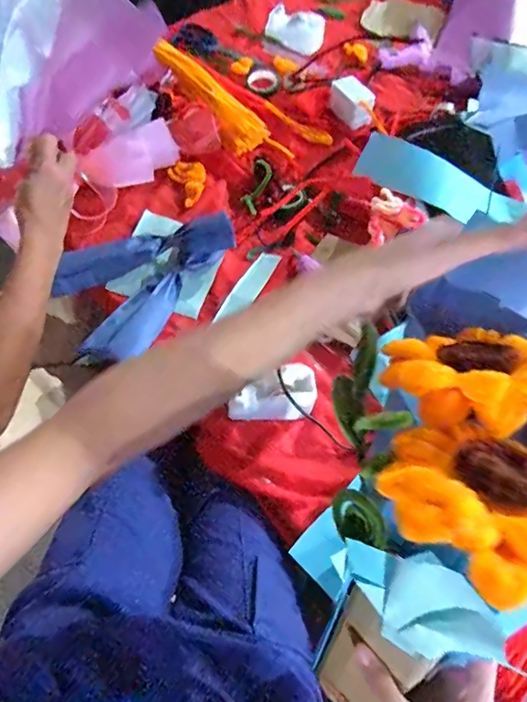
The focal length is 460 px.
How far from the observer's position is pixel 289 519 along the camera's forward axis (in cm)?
50.4

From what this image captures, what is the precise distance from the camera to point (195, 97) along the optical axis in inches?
27.01

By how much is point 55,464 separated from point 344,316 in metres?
0.206

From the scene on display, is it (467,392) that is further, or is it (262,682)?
(262,682)

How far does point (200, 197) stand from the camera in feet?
2.274

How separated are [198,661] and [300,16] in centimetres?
97.1

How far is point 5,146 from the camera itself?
544mm

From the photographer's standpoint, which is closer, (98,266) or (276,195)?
(98,266)

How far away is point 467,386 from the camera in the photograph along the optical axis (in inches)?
10.01

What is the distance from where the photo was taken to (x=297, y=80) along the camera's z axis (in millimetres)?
788

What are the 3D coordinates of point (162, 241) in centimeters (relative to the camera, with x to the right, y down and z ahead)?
(-13.7, -14.7, 62.7)

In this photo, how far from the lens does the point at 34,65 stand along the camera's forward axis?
1.749 ft

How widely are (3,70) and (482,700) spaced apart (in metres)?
0.720

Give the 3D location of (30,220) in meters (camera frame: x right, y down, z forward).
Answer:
(-0.248, -0.139, 0.494)

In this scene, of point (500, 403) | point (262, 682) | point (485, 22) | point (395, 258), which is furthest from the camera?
point (485, 22)

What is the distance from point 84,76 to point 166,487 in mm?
481

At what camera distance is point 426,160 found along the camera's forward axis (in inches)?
26.53

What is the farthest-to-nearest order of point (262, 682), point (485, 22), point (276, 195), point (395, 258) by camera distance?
1. point (485, 22)
2. point (276, 195)
3. point (262, 682)
4. point (395, 258)

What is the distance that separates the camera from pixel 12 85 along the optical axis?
52.9cm

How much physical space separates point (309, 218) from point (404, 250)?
0.411m

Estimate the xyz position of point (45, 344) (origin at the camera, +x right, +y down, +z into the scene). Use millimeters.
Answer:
(-320, -10, 681)

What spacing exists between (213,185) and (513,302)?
0.500 metres

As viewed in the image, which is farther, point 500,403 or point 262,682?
point 262,682
